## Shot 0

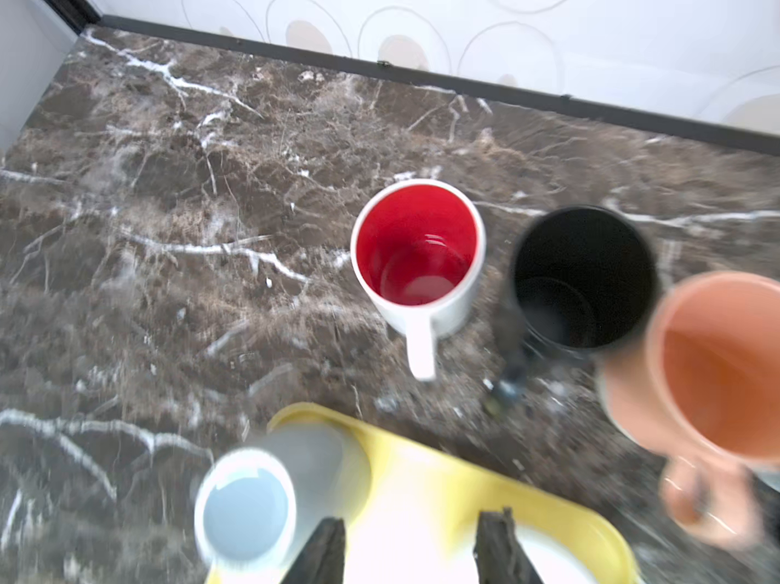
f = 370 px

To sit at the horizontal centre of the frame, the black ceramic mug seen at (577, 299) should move left.
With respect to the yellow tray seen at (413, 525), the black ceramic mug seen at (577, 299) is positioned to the right in the frame.
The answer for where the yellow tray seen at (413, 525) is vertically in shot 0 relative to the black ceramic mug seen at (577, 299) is down.
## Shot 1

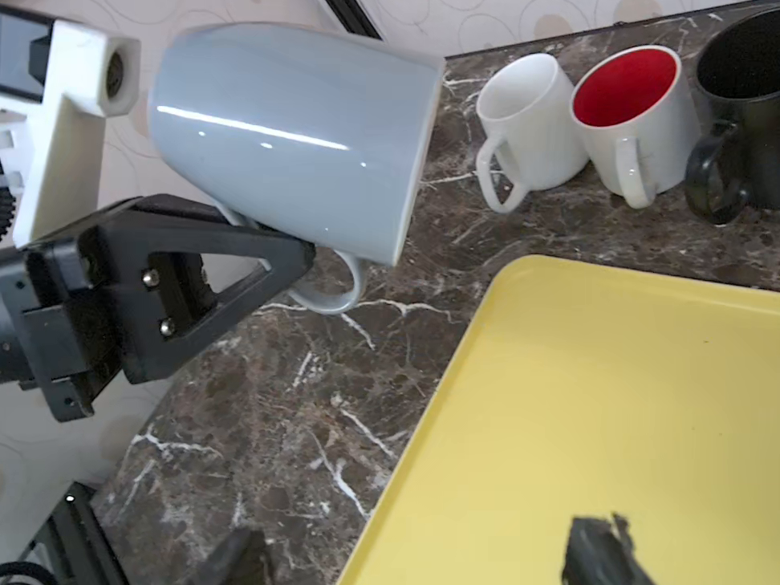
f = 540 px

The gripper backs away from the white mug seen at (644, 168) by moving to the left.
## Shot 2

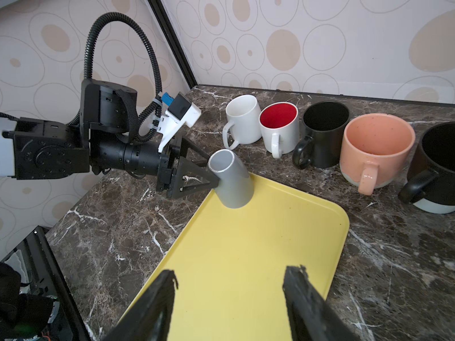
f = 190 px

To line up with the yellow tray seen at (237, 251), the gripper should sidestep right.
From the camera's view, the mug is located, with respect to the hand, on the right.
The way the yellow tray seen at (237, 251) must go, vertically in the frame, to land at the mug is up.
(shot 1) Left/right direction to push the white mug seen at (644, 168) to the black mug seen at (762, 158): right.
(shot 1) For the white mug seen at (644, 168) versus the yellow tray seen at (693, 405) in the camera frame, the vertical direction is up.
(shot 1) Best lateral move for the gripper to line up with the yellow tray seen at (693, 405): right.
